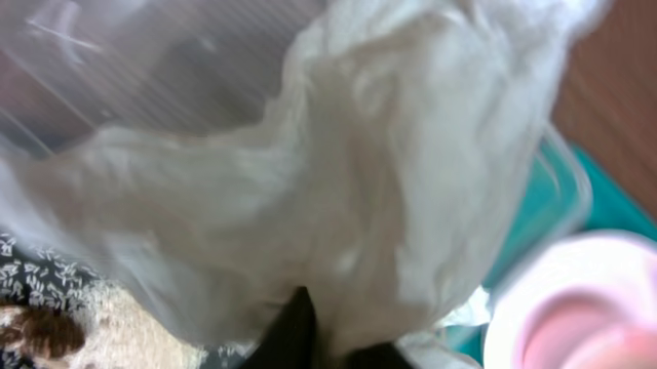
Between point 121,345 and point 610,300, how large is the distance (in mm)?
411

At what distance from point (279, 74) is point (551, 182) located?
236 mm

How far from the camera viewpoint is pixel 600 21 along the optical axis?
0.260 meters

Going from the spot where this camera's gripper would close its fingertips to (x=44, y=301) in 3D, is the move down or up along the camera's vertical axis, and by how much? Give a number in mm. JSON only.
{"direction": "down", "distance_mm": 53}

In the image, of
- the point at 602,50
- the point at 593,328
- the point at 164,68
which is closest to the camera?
the point at 164,68

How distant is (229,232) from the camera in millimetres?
213

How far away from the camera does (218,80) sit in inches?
9.38

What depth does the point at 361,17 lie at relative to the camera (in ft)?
0.748

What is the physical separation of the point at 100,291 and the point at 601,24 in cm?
43.9

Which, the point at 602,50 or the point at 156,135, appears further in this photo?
the point at 602,50

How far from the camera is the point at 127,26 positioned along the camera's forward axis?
0.226m

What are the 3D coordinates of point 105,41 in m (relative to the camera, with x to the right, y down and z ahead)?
(-0.154, -0.099, 0.226)

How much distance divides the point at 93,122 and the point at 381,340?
0.837 feet

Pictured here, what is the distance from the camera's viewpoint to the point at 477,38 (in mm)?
244

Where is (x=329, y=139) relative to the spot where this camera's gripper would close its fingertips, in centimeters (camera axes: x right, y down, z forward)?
(0.1, -6.3, 11.6)

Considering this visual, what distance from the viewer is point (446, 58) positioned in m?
0.228

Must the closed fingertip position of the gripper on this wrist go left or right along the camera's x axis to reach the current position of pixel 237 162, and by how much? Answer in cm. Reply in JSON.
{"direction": "left", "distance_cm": 5.9}

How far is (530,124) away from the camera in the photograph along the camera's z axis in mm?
263

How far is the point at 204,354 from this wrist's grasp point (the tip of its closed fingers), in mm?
220

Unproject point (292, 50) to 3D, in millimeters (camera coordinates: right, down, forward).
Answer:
(-26, -96, 236)

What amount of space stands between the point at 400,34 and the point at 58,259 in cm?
29.4

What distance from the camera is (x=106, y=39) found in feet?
0.742

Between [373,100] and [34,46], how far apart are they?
230mm

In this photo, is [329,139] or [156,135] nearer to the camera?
[329,139]

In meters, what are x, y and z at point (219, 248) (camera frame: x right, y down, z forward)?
(-0.069, 0.040, 0.210)

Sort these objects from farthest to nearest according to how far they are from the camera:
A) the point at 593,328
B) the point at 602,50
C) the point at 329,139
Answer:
the point at 593,328, the point at 602,50, the point at 329,139

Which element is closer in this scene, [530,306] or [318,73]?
[318,73]
